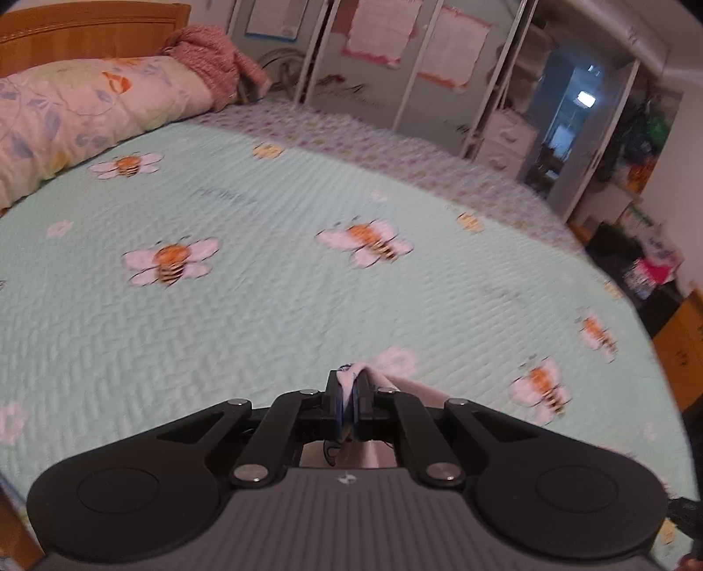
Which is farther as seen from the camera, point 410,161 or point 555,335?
point 410,161

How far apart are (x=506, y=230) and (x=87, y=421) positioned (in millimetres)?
1009

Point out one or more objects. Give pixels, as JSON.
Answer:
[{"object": "floral pillow", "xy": [66, 110]}, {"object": "wooden headboard", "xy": [88, 31]}]

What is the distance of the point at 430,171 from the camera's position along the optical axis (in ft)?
3.517

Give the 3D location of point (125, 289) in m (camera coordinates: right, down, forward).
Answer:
(-0.278, -0.011, 0.345)

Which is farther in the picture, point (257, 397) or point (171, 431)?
point (257, 397)

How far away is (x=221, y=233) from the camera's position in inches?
18.93

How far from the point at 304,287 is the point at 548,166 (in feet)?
15.205

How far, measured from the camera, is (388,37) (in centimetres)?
172.0

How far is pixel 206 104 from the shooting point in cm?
97.2

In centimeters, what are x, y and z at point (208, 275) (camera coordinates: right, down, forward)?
(-18.1, -3.0, 40.7)

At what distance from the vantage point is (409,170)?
1.011 m

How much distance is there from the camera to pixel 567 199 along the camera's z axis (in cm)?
226.1

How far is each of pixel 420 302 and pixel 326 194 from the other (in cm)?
34.1

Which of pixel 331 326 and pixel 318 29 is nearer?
pixel 331 326

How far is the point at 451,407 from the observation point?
0.290 ft

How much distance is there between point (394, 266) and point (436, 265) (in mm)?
94

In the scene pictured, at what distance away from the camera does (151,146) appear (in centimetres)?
67.2
